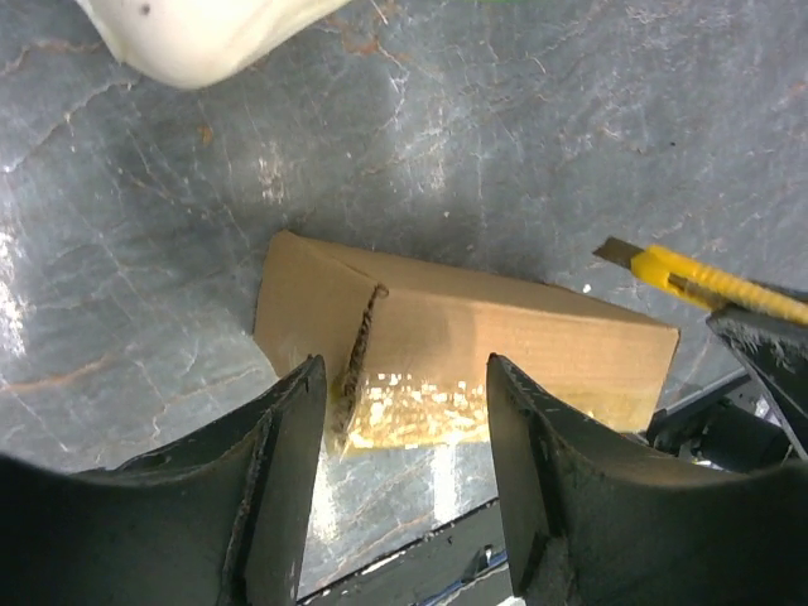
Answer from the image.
Hand placement for shoving the yellow cutter toward the gripper: left or right side of it, from the camera's view?
A. right
B. left
A.
Which way should the gripper move sideways to back away from the yellow cutter, right or left, from the camera's view?
A. right
B. left
B.
